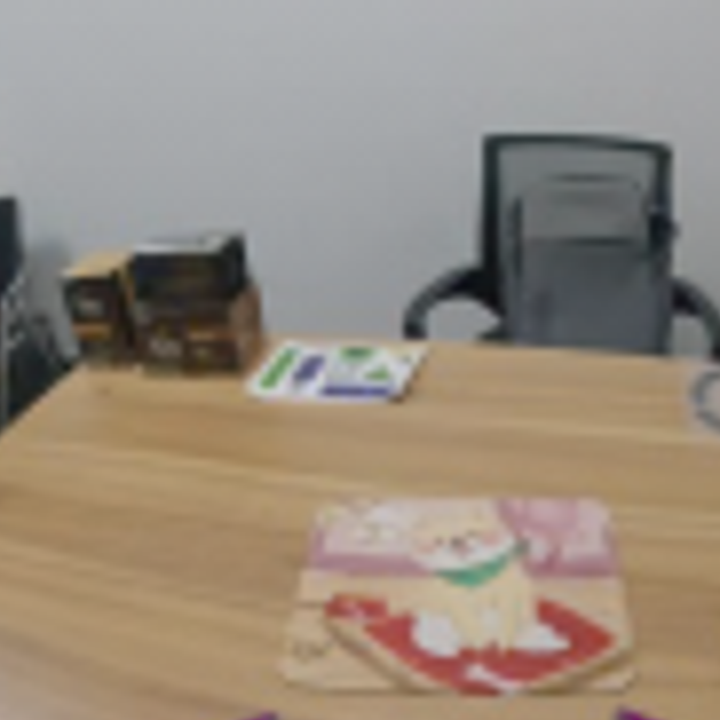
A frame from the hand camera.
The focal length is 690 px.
- Report the depth value at the spot at pixel 660,114. I need it in m. A rough figure will do.
- It's 1.6 m away.
- Locate the patterned mouse mat and estimate the distance from the camera (m).
- 462,581, 0.5 m
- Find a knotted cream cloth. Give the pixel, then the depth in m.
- I can't spot any knotted cream cloth.
- Quick one: the spot at pixel 589,106 or the black office chair located at 565,241, which is farther out from the camera?
- The spot at pixel 589,106 sits farther back.
